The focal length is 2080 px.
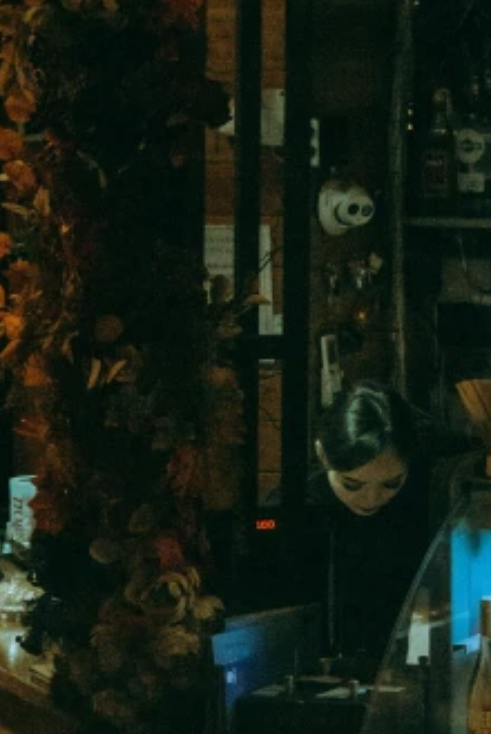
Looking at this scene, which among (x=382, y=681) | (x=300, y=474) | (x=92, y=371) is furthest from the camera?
(x=300, y=474)

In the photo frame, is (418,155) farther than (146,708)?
Yes

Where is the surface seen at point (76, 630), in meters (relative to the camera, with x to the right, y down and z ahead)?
(-0.36, 0.56, 4.47)

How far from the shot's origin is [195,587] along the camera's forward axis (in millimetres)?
4452

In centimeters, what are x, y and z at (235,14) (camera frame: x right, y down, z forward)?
(-3, -96, 576)

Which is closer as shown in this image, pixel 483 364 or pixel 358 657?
pixel 358 657

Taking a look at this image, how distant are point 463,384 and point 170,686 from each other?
990 millimetres

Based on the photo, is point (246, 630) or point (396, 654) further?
point (246, 630)

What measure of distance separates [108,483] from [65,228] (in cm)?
54

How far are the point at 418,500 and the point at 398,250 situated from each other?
95 centimetres

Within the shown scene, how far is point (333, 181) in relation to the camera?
19.5 feet

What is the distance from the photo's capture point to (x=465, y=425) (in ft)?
19.3

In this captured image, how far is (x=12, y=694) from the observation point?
191 inches

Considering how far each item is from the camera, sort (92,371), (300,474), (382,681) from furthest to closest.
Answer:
(300,474)
(92,371)
(382,681)

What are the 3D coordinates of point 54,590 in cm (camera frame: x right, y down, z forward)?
(-41, 48, 451)

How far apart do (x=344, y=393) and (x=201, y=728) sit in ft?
3.00

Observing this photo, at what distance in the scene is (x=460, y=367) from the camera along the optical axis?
6.15 m

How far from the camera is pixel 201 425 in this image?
4452mm

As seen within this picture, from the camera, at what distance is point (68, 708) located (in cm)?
450

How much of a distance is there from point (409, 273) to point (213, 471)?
5.58 ft

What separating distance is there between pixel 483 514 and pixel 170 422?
2.96 feet

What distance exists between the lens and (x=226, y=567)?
4.86 meters

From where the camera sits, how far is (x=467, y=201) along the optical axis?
5694 millimetres
